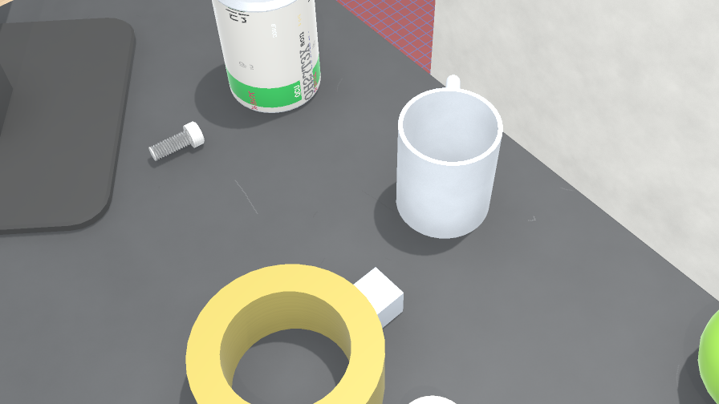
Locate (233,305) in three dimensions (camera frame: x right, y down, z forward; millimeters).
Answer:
(-76, 62, 488)

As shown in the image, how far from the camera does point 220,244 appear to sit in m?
0.572

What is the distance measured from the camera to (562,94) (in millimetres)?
1082

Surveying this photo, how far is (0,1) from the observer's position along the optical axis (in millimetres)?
1484

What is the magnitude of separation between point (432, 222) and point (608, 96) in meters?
0.544

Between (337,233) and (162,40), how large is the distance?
0.254m

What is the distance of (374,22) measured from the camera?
6.938 ft

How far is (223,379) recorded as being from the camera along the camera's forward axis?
46.0cm

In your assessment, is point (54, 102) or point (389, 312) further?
point (54, 102)

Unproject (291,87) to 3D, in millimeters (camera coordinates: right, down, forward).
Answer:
(-52, -88, 624)

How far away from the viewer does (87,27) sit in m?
0.696

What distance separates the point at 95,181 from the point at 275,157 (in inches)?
5.21

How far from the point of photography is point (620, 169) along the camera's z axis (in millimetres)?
1071

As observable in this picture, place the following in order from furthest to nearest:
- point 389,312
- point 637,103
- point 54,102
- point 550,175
point 637,103 > point 54,102 > point 550,175 > point 389,312

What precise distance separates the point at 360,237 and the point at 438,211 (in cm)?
6.2

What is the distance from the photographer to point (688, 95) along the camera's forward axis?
911 millimetres

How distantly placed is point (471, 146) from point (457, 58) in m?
0.676

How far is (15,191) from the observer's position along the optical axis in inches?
23.30

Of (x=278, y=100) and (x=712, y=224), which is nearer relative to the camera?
(x=278, y=100)

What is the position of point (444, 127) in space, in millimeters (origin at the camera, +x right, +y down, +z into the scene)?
(60, -53, 574)

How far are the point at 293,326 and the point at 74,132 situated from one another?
0.241m

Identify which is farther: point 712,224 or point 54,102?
point 712,224

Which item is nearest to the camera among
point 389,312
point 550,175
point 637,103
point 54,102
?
point 389,312
